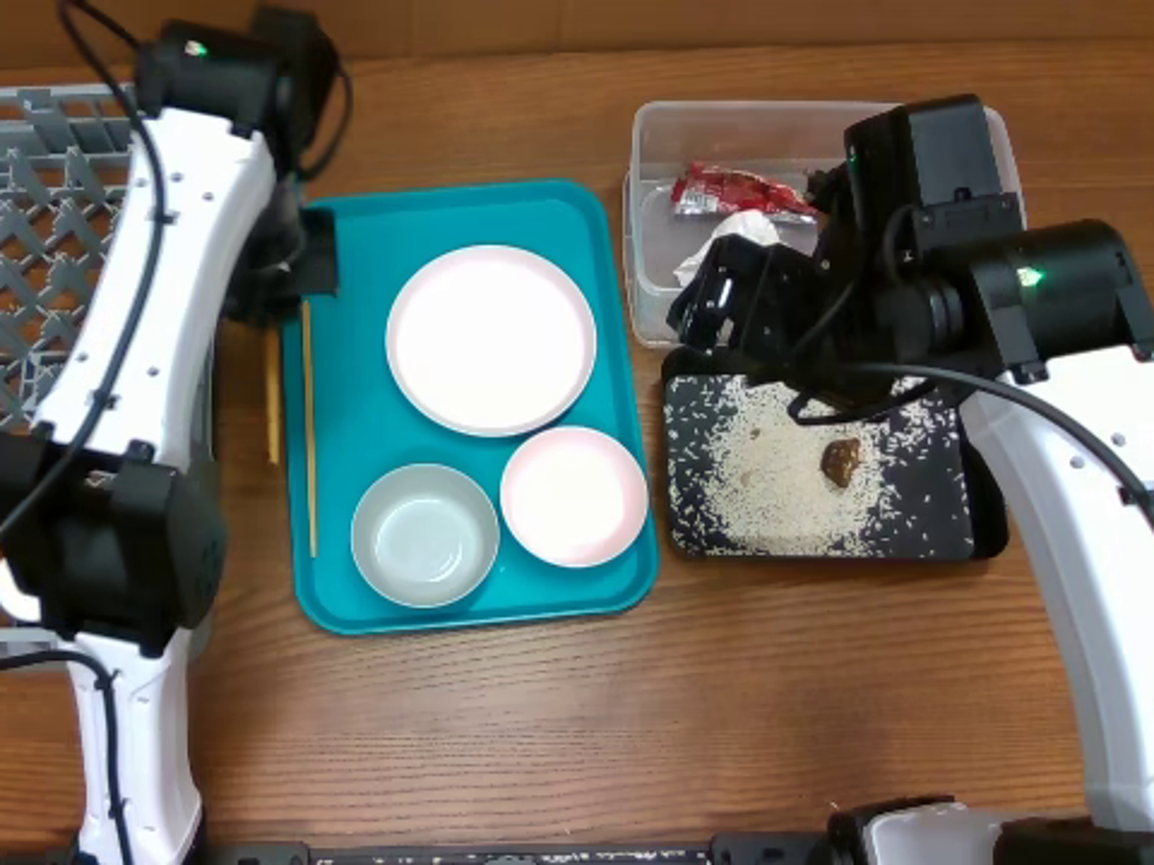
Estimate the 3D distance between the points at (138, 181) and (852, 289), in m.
0.367
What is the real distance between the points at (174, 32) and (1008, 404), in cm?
42.4
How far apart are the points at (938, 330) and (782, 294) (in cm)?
16.3
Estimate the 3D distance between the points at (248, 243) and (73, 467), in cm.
20.0
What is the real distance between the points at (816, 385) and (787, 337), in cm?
3.3
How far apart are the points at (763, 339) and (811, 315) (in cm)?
2.9
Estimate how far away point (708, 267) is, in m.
0.630
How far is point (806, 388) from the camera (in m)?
0.626
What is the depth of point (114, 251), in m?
0.523
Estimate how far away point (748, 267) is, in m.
0.630
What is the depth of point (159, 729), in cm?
61.5
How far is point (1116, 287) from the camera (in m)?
0.441
